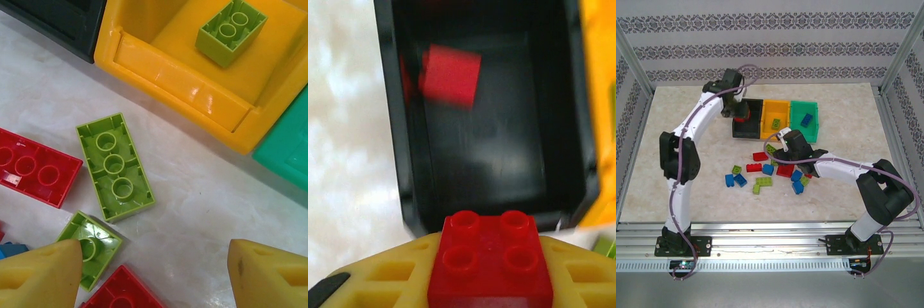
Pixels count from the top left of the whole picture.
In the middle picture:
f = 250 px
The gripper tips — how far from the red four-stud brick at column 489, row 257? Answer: The separation between the fingertips and the red four-stud brick at column 489, row 257 measures 29 mm.
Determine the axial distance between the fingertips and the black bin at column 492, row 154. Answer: In the gripper's forward direction, the gap from the tips to the black bin at column 492, row 154 measures 134 mm.
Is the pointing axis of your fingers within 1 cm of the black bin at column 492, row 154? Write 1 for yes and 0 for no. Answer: 0
